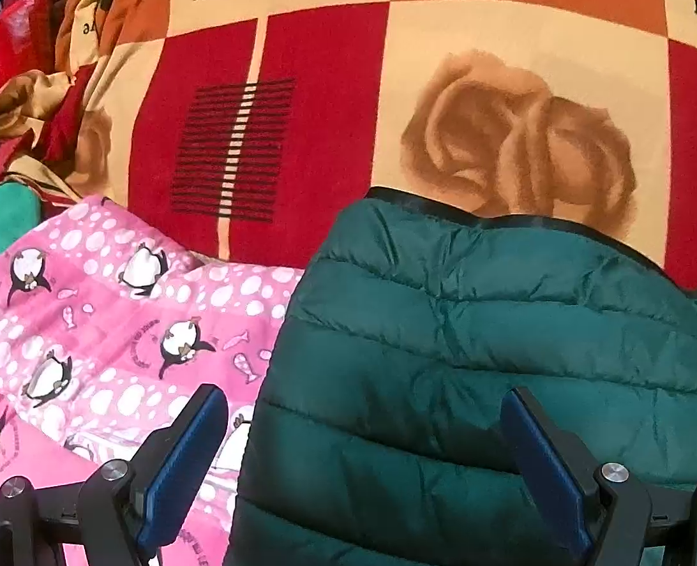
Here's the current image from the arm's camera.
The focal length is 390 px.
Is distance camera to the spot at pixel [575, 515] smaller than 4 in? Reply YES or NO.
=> YES.
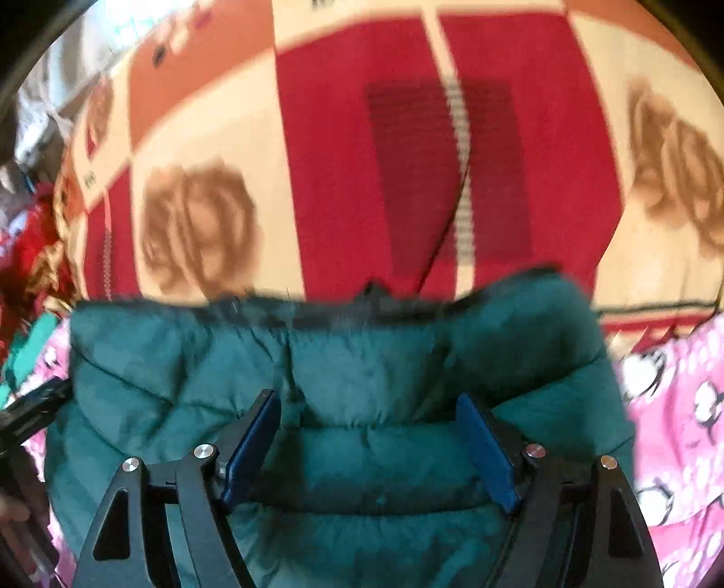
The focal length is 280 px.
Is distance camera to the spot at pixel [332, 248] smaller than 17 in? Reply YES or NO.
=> YES.
